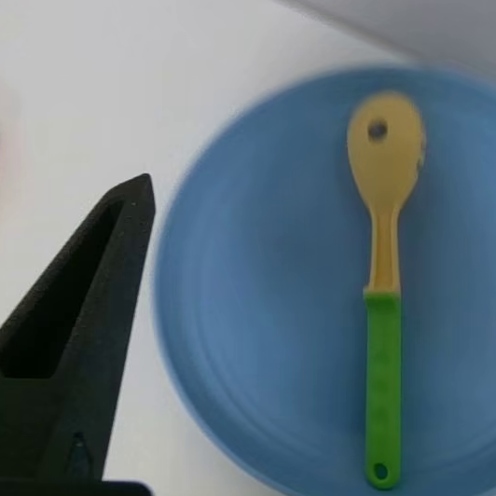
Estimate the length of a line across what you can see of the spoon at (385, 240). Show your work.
True size ≈ 18.7 cm
Opposite edges: (385, 91), (385, 489)
Size in the image = 489 - 91 = 398 px
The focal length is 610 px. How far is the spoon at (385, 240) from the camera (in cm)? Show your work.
Depth = focal length * true size / size in the image = 610 * 18.7 / 398 = 28.7 cm
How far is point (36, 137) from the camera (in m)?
0.37
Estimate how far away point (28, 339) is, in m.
0.08
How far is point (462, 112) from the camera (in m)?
0.30
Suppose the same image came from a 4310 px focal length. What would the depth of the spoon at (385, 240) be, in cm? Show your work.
Depth = focal length * true size / size in the image = 4310 * 18.7 / 398 = 202.5 cm
